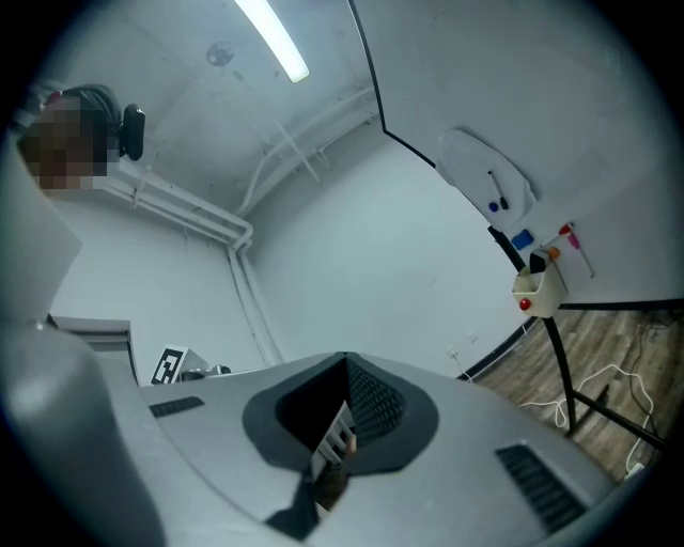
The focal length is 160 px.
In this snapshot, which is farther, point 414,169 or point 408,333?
point 414,169

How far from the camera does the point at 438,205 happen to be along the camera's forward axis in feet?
5.30

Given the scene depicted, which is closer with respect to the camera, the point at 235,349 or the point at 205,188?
the point at 235,349

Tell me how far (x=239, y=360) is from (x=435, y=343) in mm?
1872

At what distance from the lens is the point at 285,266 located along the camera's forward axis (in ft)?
6.63

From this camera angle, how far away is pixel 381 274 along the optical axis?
5.485ft

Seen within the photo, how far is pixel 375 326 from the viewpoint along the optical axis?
1591 millimetres

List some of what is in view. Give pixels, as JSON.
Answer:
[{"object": "box", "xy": [531, 288]}]

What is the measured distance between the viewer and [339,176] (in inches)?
81.52

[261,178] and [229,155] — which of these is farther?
[261,178]

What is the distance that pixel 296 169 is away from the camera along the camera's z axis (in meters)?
2.32

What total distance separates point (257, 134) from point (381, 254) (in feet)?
7.50

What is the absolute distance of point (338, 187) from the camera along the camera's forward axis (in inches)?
80.18

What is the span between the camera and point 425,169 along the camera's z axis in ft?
5.67

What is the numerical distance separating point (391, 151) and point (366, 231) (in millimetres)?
1332

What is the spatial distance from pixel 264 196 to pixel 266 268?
131.6 cm

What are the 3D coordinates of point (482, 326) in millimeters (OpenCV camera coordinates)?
(1367, 514, 1286)

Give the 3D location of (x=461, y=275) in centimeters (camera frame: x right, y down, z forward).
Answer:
(117.3, 0.2, 143.5)
